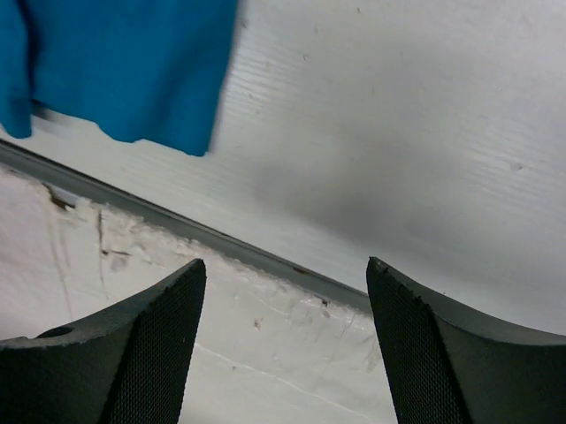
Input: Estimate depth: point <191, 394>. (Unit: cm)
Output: 29.9
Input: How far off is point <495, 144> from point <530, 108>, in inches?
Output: 0.7
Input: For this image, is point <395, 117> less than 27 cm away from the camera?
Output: Yes
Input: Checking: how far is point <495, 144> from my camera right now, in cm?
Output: 14.7
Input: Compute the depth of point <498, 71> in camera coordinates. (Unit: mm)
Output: 134
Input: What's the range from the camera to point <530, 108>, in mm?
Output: 137
